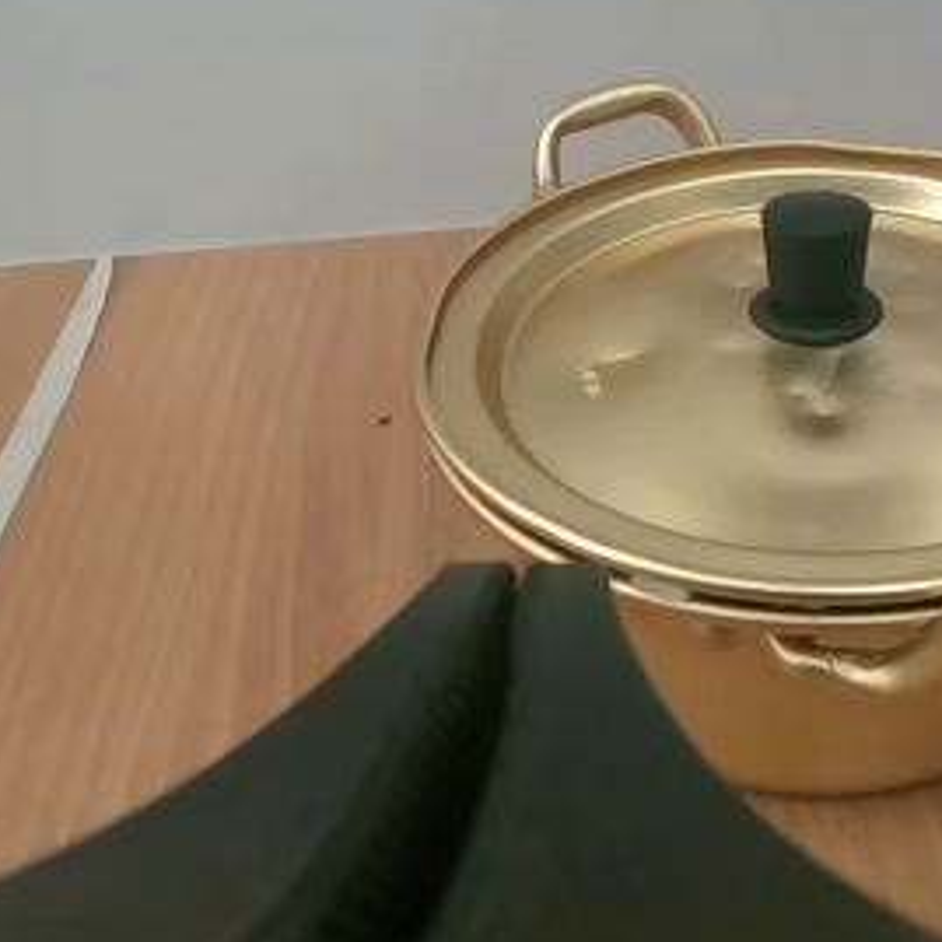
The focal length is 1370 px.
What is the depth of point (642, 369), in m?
0.281
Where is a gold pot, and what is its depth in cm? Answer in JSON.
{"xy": [873, 411], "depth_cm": 26.1}
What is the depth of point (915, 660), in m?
0.222
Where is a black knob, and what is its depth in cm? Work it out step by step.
Pixel: (810, 302)
Opposite edges: (815, 194), (815, 344)
Span in the image = 344 - 194 = 150 px
Actual span ≈ 3.1 cm
Depth = focal length * actual span / span in the image = 1370 * 3.1 / 150 = 28.3 cm
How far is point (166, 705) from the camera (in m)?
0.304
